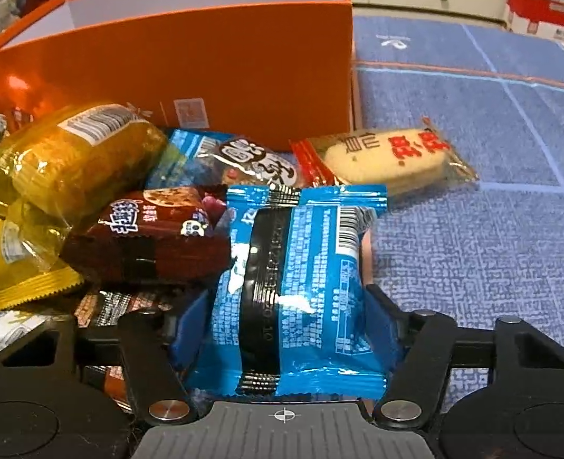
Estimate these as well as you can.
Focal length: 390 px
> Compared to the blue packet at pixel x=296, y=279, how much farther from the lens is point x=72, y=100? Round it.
4 inches
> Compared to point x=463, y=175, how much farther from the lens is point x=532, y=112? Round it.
2 inches
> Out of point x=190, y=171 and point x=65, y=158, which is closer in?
point x=65, y=158
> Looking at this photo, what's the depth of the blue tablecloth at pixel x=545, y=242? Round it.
8 inches
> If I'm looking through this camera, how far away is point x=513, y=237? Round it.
8 inches
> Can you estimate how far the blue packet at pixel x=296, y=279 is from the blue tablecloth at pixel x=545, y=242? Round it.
6 inches
